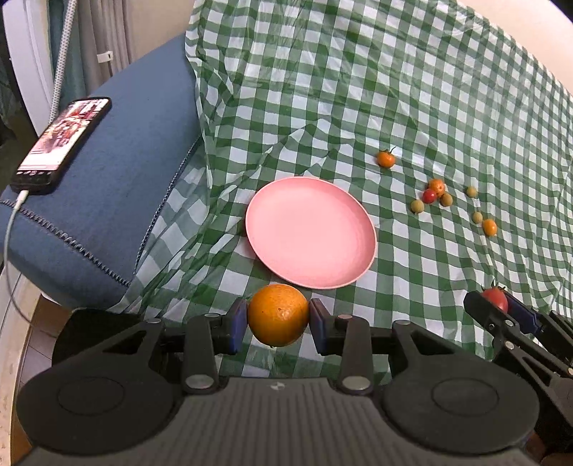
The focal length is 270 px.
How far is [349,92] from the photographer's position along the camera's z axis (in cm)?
53.8

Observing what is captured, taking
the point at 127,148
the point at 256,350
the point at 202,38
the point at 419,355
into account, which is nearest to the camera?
the point at 419,355

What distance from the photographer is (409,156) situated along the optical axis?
55.7cm

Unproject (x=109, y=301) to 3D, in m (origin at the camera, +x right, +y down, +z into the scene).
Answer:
(-0.179, 0.066, 0.233)

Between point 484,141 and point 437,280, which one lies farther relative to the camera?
point 484,141

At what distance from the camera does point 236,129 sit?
491 mm

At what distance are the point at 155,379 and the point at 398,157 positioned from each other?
0.63 meters

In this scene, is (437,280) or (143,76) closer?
(143,76)

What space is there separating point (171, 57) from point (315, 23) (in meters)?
0.34

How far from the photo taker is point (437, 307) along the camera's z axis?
0.36 metres

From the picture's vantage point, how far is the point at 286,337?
0.12 metres

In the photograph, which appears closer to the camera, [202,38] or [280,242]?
[280,242]

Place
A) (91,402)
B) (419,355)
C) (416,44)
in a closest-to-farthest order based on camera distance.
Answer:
(91,402) < (419,355) < (416,44)

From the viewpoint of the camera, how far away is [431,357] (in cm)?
6.5

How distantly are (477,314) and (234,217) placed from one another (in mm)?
331

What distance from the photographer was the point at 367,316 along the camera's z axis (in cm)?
34.5

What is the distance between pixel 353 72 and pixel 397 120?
15.4 cm

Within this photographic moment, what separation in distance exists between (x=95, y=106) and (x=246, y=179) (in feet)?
0.89

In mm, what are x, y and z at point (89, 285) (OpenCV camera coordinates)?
(-181, 44, 204)

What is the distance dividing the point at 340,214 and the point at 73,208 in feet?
1.23

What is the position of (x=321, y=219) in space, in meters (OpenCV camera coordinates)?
(0.067, -0.031, 0.417)

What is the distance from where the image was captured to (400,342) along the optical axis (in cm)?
8.0

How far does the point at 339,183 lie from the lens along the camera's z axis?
1.558 feet
